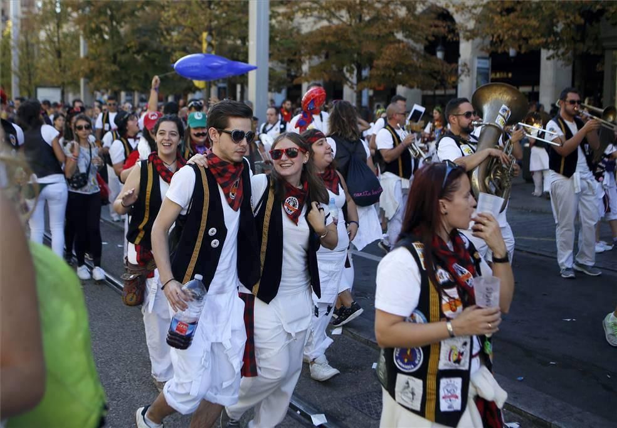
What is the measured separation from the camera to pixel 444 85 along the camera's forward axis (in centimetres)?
2442

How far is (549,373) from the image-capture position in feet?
17.8

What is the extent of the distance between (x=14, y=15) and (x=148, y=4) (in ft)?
28.7

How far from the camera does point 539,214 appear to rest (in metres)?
13.3

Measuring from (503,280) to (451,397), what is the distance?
1.93 feet

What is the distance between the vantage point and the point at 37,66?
38781 millimetres

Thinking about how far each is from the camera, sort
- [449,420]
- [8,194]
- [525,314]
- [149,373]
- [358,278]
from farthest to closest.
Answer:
[358,278] > [525,314] > [149,373] > [449,420] > [8,194]

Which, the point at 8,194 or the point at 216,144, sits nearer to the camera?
the point at 8,194

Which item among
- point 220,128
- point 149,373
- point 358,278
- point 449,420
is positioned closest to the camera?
point 449,420

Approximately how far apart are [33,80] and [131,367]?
128 ft

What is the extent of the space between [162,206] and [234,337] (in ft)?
2.57

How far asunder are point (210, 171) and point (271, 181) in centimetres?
42

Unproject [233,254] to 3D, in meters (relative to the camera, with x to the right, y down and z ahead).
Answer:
(-0.40, 0.22, 3.90)

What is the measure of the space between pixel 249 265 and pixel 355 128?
322 centimetres

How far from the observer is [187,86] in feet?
109

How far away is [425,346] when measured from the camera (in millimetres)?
2725

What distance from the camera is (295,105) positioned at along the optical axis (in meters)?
36.2

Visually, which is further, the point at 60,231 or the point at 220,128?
the point at 60,231

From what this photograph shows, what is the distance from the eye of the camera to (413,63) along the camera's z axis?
21172 millimetres

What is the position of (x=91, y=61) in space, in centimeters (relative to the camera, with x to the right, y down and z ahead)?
(-907, -639, 3036)

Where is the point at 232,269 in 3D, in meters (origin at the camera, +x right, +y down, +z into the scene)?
(-0.41, 0.30, 3.89)

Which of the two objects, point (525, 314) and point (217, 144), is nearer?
point (217, 144)

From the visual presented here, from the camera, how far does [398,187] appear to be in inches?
357
